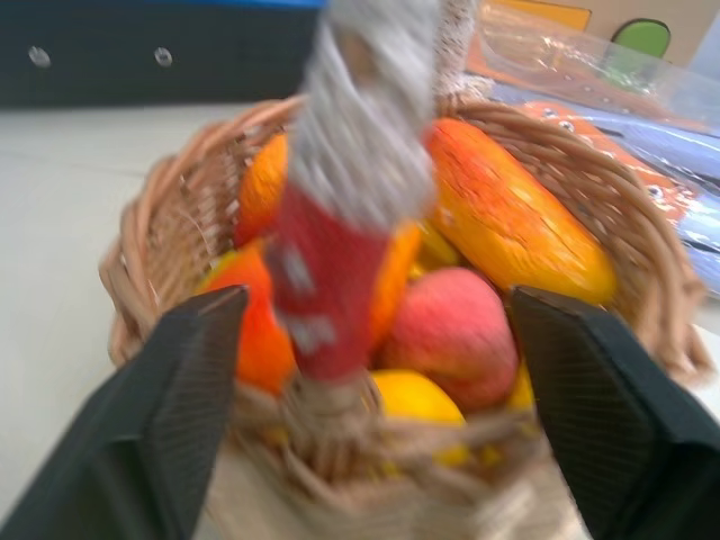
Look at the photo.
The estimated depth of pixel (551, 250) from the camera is 178 millimeters.
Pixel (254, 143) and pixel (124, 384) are 167 millimeters apart.
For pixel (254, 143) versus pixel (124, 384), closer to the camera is pixel (124, 384).
